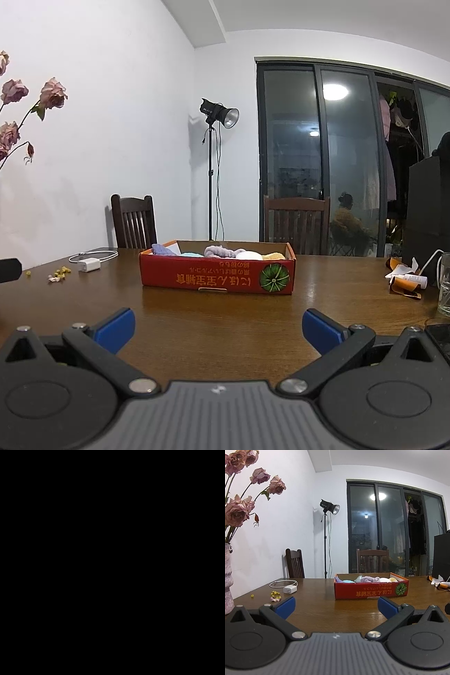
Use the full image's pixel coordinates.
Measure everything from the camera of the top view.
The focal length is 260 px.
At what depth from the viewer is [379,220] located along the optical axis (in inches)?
81.88

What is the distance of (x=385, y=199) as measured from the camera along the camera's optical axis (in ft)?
6.668

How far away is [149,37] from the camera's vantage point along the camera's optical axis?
1330 millimetres

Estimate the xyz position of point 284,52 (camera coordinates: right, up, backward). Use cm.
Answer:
(56.9, 168.2, -203.0)

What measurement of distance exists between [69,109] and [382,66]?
8.639 feet

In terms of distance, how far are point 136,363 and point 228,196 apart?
2.036m

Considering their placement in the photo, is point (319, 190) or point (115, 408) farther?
point (319, 190)

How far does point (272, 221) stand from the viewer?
1683mm

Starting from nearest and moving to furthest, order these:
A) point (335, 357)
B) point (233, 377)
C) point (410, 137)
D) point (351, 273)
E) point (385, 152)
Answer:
point (335, 357), point (233, 377), point (351, 273), point (385, 152), point (410, 137)

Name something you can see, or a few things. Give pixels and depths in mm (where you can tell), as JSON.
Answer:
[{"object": "shallow red cardboard box", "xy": [218, 277], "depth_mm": 502}, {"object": "lilac fuzzy cloth", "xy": [222, 251]}, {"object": "black bag", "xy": [437, 215], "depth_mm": 470}, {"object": "brown wooden table", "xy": [218, 319], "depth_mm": 380}]

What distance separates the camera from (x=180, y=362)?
0.261m

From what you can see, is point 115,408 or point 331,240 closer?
point 115,408

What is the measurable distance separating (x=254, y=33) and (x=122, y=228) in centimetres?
231.3

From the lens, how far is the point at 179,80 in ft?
6.186

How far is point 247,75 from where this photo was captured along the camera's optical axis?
6.973 ft

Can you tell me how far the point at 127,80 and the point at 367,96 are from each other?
2.124m

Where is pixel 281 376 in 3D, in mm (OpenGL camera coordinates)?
(61, -158, -233)

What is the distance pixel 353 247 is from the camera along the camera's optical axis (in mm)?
2198
